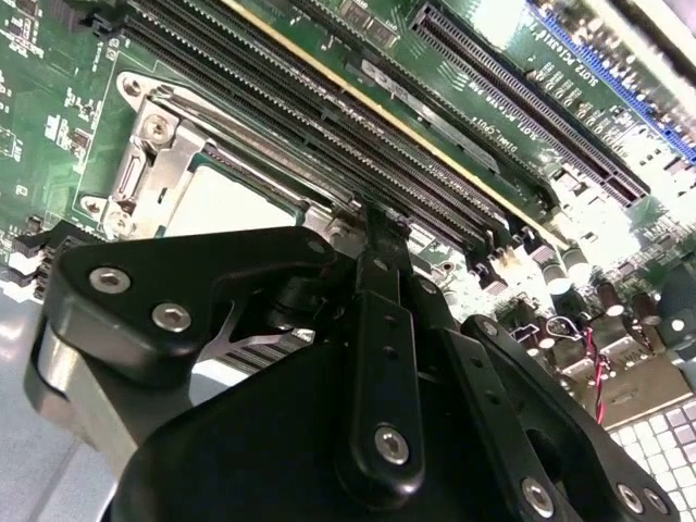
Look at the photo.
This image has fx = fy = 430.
What's the depth of the point at x=438, y=278 in this frame?
1) 43.1 cm
2) 17.4 cm
3) 27.4 cm
4) 67.9 cm
2

What's the depth of the point at x=284, y=101 in this frame?
1) 4.5 cm
2) 7.6 cm
3) 2.6 cm
4) 13.0 cm
4

What's the depth of the point at x=116, y=126 in this frame?
1) 28.0 cm
2) 54.7 cm
3) 14.3 cm
3

What's the depth of the point at x=587, y=247 in this frame?
1) 15.7 cm
2) 9.1 cm
1

What's the depth of the point at x=308, y=20 in this frame?
1) 11.5 cm
2) 3.3 cm
3) 6.2 cm
1

